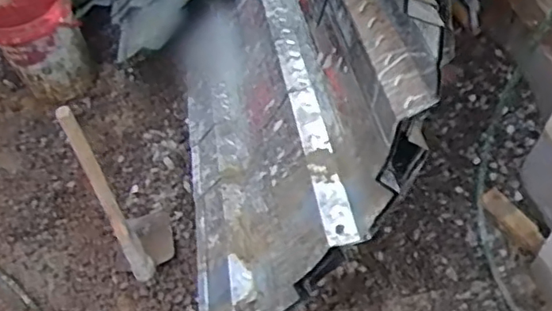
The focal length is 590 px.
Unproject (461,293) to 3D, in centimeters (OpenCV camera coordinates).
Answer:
(49.6, 37.1, 158.0)

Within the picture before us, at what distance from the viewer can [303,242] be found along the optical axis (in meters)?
1.13

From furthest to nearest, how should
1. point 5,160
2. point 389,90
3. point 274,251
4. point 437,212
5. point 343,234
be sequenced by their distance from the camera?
point 5,160 > point 437,212 > point 274,251 > point 343,234 > point 389,90

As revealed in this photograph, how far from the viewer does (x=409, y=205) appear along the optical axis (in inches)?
68.43

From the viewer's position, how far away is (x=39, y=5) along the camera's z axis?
181.2cm

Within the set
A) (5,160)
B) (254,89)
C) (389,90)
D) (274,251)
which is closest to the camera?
(389,90)

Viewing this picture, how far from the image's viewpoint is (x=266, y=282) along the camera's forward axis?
1250 mm

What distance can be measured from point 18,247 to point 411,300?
45.43 inches

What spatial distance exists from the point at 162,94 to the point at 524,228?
1.25 meters

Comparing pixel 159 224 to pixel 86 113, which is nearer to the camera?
pixel 159 224

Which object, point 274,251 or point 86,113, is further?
point 86,113

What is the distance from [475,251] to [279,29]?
0.83 m

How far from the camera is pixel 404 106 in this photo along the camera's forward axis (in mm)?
843

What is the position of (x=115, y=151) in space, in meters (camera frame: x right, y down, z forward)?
(-0.528, -0.014, 1.937)

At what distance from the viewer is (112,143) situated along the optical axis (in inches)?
79.42

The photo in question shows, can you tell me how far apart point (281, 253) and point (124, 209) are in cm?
74.6

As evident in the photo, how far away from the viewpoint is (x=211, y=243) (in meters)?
1.39

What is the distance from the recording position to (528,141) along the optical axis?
1889 millimetres

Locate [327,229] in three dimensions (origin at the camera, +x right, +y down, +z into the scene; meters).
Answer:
(0.092, 0.133, 1.060)

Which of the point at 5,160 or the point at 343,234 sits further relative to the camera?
the point at 5,160

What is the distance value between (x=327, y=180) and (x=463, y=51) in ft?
3.93

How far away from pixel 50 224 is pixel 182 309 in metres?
0.52

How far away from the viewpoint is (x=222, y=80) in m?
1.70
